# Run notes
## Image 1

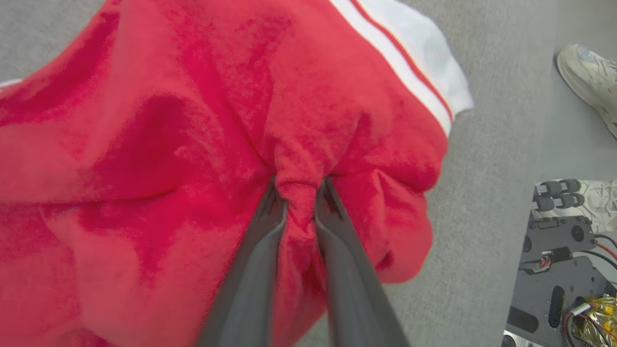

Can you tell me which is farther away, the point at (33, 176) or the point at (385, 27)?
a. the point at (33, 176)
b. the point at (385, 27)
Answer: b. the point at (385, 27)
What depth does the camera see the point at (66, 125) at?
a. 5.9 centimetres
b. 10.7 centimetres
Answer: b. 10.7 centimetres
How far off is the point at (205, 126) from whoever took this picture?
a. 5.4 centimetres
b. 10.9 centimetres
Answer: b. 10.9 centimetres
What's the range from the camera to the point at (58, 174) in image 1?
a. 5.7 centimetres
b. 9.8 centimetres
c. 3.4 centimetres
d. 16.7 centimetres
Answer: b. 9.8 centimetres
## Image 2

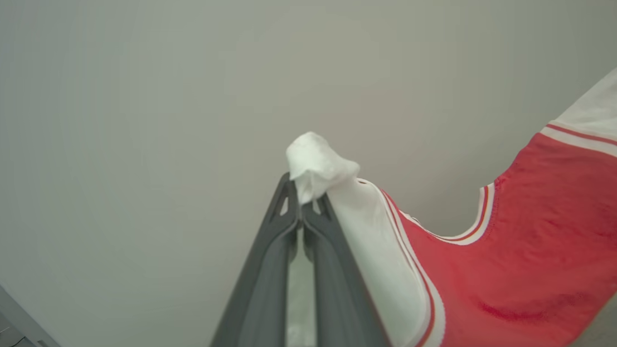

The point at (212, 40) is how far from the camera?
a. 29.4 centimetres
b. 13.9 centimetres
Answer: a. 29.4 centimetres
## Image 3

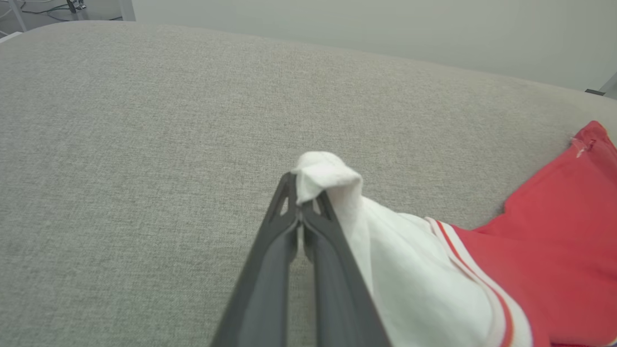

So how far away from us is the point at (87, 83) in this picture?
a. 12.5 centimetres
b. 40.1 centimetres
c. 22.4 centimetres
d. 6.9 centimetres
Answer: c. 22.4 centimetres
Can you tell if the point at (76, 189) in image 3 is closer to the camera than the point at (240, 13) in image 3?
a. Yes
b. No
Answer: a. Yes
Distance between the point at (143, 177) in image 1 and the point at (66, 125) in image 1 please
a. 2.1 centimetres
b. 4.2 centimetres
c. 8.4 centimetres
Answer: b. 4.2 centimetres
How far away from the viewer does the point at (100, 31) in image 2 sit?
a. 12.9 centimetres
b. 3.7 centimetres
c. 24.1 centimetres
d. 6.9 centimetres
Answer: c. 24.1 centimetres
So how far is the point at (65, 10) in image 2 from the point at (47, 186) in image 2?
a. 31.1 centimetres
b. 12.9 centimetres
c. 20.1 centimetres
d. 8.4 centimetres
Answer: c. 20.1 centimetres
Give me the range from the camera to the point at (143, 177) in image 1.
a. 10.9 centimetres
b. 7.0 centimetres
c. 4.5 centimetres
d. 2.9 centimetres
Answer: a. 10.9 centimetres
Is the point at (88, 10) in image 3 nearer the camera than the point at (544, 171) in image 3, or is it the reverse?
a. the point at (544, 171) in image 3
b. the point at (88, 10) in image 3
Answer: a. the point at (544, 171) in image 3
